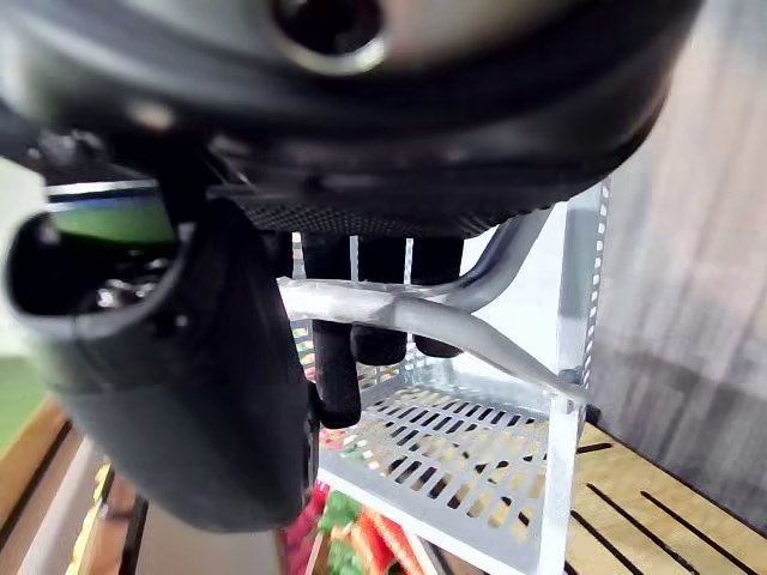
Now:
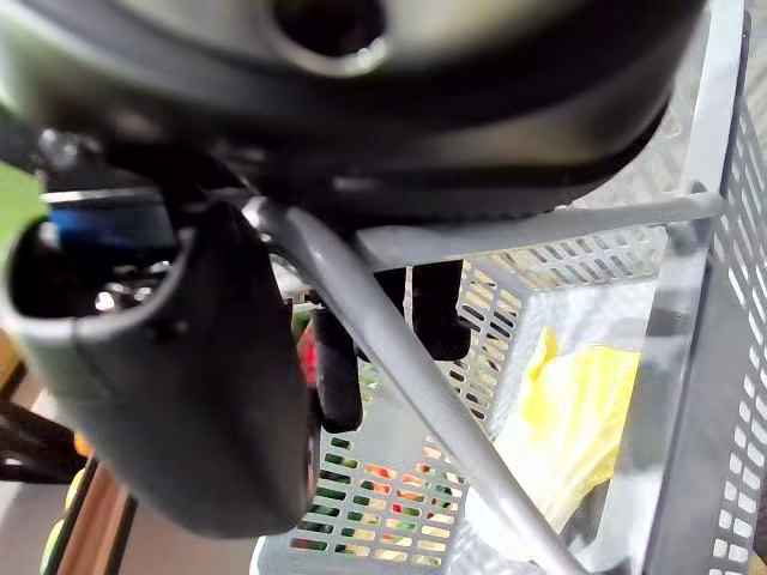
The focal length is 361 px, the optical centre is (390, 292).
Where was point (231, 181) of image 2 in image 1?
on the gripper
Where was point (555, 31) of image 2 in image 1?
on the gripper
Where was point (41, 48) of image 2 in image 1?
on the gripper
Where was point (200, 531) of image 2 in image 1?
on the gripper
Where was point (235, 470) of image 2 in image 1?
on the gripper
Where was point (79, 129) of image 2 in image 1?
on the gripper
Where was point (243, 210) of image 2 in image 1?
moved
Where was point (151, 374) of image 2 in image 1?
on the gripper
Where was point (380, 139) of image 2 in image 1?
on the gripper
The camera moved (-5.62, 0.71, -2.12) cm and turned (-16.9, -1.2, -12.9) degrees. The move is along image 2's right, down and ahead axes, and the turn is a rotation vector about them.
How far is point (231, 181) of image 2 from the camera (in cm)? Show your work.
In image 1: it moves with the camera, so can't triangulate
Estimated depth ≈ 5.0 cm
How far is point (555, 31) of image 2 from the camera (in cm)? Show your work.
In image 1: it moves with the camera, so can't triangulate
Estimated depth ≈ 4.0 cm
